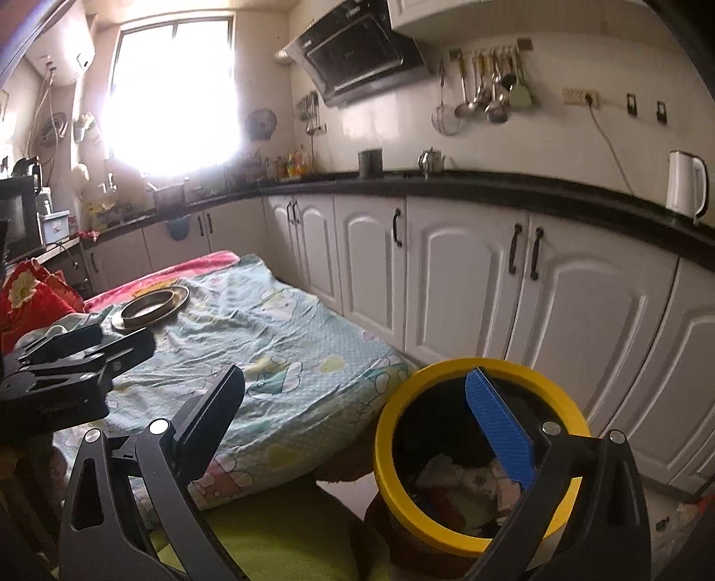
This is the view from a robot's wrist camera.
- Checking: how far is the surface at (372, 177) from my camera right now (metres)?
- ~1.318m
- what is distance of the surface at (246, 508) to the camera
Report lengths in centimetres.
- ~18.3cm
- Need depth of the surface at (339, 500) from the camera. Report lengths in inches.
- ~11.7in
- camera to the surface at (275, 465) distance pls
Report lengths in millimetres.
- ~209mm
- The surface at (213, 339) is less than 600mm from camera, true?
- yes
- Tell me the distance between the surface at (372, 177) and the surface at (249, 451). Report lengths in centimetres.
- ~134.8cm
